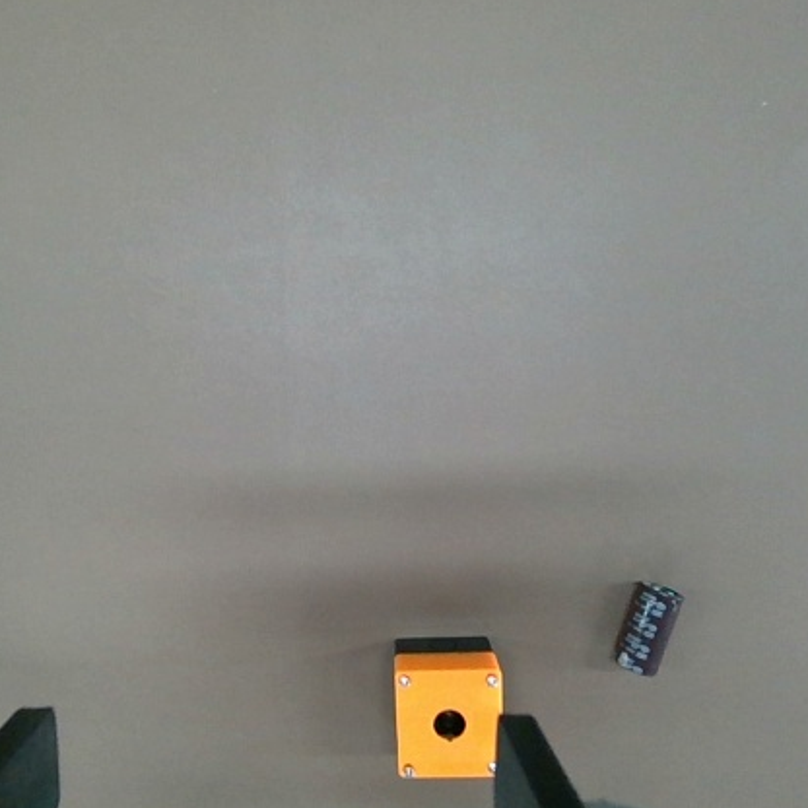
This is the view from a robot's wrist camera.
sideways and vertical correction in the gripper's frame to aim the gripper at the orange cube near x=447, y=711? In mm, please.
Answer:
95 mm right, 159 mm down.
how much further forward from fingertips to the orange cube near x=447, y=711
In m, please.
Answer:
0.347 m.
